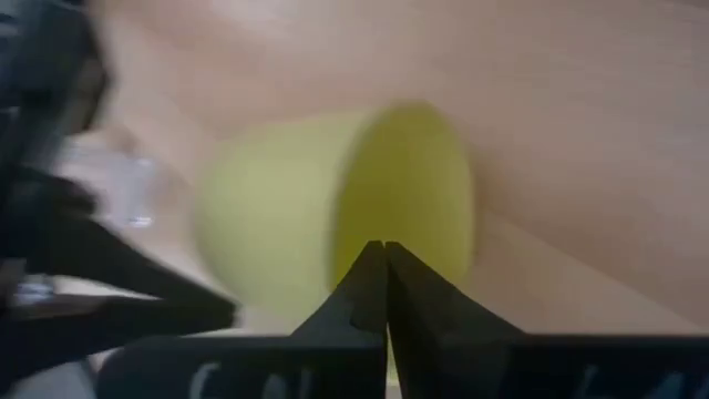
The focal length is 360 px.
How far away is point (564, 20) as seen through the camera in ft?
0.452

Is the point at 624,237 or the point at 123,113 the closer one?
the point at 624,237

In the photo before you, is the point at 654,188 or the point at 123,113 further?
the point at 123,113

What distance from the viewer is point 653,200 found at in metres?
0.120

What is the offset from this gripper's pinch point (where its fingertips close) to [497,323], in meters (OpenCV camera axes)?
(0.014, 0.003, -0.048)

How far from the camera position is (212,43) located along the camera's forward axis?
0.865ft

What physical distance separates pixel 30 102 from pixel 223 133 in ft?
0.426

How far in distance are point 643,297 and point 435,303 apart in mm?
98

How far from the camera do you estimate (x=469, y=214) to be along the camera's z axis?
152 millimetres

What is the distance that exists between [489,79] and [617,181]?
0.206 feet

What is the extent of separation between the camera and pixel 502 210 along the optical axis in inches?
5.75

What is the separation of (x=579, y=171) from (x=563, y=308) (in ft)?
0.167

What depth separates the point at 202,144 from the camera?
262mm

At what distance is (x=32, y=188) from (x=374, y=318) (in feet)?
0.402

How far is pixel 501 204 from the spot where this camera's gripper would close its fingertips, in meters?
0.064

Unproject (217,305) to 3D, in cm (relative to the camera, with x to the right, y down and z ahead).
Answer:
(-5.6, 4.5, 15.0)

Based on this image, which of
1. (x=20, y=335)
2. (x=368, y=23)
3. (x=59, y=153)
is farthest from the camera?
(x=368, y=23)

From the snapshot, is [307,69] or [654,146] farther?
[307,69]

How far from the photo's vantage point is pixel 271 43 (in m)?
0.228

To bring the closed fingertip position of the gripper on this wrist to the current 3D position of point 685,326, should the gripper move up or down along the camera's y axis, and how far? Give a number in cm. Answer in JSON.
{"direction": "down", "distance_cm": 2.2}

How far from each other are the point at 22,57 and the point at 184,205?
0.159 m

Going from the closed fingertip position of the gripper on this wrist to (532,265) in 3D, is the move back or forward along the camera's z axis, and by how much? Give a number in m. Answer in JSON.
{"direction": "forward", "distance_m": 0.030}

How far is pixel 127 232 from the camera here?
12.45 inches

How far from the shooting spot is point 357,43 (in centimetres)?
19.1

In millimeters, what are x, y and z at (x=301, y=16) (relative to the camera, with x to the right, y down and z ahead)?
(-30, -109, 215)

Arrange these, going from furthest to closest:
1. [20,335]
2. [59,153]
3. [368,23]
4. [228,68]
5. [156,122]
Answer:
[156,122] → [228,68] → [368,23] → [59,153] → [20,335]

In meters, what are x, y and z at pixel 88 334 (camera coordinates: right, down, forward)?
(-0.091, 0.046, 0.122)
